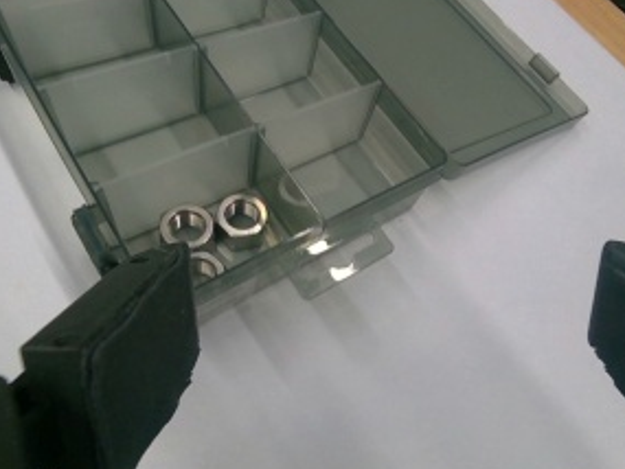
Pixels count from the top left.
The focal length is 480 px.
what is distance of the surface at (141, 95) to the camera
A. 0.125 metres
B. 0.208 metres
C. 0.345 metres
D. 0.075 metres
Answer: B
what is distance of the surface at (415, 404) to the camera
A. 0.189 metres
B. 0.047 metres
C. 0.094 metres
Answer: A
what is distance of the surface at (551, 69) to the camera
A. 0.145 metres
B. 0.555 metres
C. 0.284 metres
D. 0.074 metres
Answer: C
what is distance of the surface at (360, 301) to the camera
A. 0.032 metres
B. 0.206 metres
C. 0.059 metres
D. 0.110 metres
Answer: B
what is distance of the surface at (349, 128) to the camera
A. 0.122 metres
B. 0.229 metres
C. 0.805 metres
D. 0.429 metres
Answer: B
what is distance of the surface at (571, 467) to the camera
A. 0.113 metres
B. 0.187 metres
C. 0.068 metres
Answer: B
